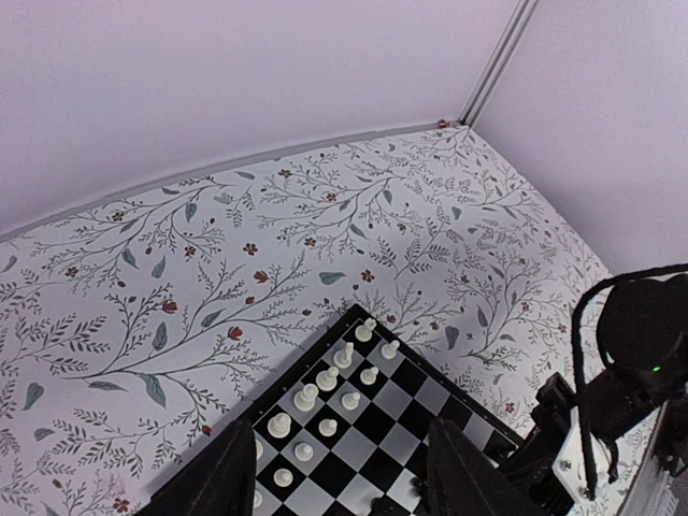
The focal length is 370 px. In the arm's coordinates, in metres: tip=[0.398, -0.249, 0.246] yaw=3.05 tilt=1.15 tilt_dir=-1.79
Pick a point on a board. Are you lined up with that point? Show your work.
Board: at (373, 459)
Spot straight below the gripper: (269, 480)
Offset right in the picture ≈ 0.091 m
Offset up in the picture ≈ 0.023 m
Picture right, in the arm's axes = (cos(yaw), sin(yaw)) = (cos(3.05), sin(3.05)) = (-0.996, 0.091)
Picture up, in the arm's axes = (-sin(yaw), cos(yaw)) = (-0.091, -0.996)
Move = offset right × picture right + offset up × picture up = 0.091 × (-0.996, 0.091) + 0.023 × (-0.091, -0.996) = (-0.093, -0.015) m
New position = tip + move = (0.398, -0.249) + (-0.093, -0.015) = (0.305, -0.264) m
Length of the move = √((-0.093)² + (-0.015)²) = 0.094 m
Lined up (within 0.02 m)? 0.094 ≥ 0.02, so no
